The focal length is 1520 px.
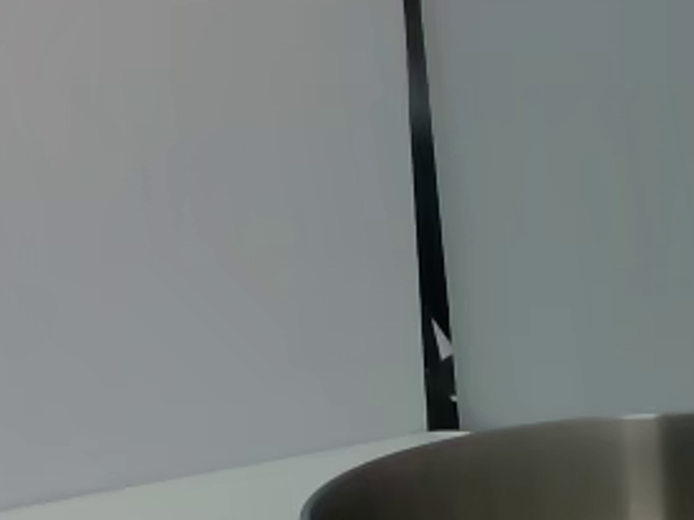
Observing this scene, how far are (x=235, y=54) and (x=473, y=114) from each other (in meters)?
0.146

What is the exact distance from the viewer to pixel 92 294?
0.882 metres

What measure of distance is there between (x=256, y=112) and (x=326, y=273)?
4.24 inches

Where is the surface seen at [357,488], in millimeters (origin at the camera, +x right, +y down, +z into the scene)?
(3, 73, 487)

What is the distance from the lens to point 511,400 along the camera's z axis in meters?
0.933

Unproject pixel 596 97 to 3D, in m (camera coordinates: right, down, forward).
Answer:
(0.135, -0.088, 0.827)

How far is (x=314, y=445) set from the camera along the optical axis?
954mm

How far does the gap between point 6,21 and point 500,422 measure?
1.220 feet

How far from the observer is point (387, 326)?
97.1cm

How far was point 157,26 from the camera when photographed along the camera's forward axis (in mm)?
887

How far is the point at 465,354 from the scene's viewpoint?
0.975 meters

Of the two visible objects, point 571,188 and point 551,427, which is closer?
point 551,427

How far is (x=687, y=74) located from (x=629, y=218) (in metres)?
0.088

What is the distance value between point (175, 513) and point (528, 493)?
35.5cm

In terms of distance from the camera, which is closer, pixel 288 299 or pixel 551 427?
pixel 551 427

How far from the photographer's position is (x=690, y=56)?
0.757 meters

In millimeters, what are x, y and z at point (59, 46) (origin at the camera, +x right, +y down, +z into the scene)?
(-155, -115, 862)

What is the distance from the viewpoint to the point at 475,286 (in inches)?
37.57

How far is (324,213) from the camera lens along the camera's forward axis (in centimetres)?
94.4

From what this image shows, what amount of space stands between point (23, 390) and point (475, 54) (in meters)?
0.328
